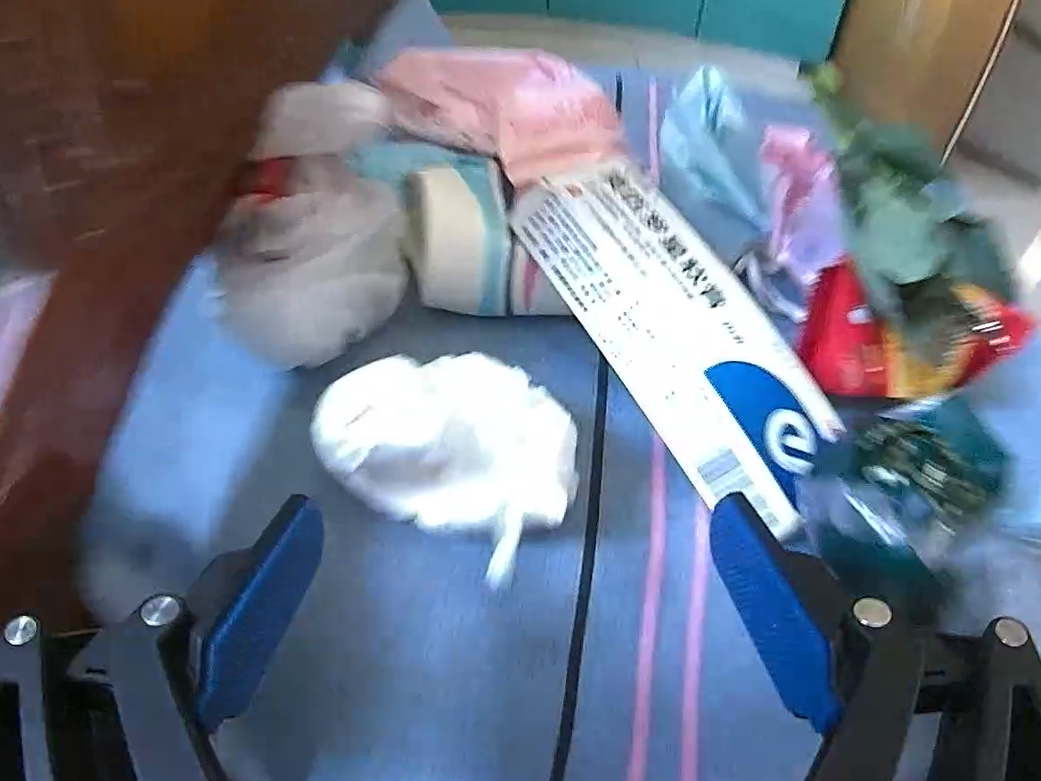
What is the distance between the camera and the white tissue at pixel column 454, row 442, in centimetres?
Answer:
Looks like 13.8cm.
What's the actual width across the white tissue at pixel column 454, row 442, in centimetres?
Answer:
Roughly 6.5cm.
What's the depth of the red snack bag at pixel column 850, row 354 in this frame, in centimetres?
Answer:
The red snack bag at pixel column 850, row 354 sits about 15.5cm away.
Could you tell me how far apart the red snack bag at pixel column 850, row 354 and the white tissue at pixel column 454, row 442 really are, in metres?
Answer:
About 0.128m.
